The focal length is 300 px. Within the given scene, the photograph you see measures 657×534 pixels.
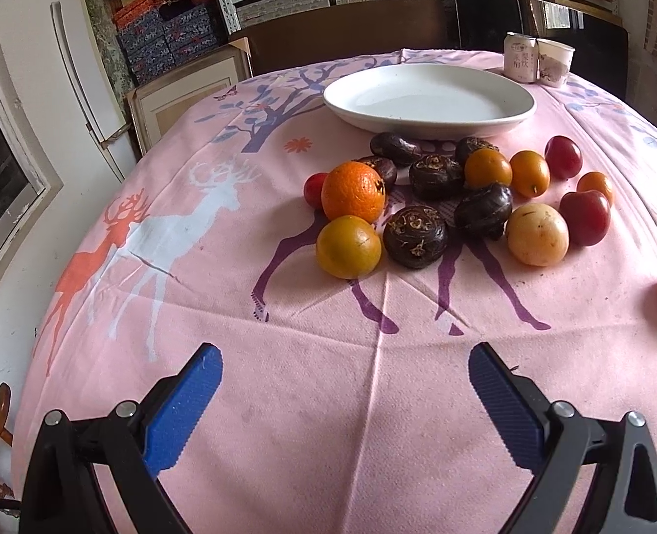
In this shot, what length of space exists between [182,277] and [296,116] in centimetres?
27.4

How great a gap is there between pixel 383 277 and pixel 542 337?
0.100m

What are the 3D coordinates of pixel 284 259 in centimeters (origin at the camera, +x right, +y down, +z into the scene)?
(-3.0, -0.5, 20.5)

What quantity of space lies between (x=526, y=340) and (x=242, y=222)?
0.221m

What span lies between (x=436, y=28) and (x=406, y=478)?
136.9 cm

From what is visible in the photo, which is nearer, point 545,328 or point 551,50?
point 545,328

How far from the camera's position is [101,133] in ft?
3.232

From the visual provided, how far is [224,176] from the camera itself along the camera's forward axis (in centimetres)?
30.1

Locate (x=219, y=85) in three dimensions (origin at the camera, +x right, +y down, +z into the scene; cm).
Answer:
(-47.2, -76.1, 104.7)

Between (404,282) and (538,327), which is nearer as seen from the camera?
(538,327)

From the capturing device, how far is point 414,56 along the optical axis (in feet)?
1.664

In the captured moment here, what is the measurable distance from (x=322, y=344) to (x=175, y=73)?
1.411m

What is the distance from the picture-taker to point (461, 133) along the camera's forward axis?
227 millimetres

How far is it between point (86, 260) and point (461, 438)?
35.8cm

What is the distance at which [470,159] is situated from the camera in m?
0.191

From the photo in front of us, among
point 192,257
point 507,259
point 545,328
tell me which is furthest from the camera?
point 192,257

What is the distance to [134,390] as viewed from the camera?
15.3 centimetres

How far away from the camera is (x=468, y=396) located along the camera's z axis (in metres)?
0.120

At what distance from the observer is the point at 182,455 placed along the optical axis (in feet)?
0.406

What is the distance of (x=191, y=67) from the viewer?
99.4 centimetres

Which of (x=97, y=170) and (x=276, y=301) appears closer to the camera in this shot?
(x=276, y=301)

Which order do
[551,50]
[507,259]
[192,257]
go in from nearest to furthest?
[507,259], [192,257], [551,50]

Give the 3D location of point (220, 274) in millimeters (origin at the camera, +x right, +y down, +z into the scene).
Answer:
(-78, 5, 208)
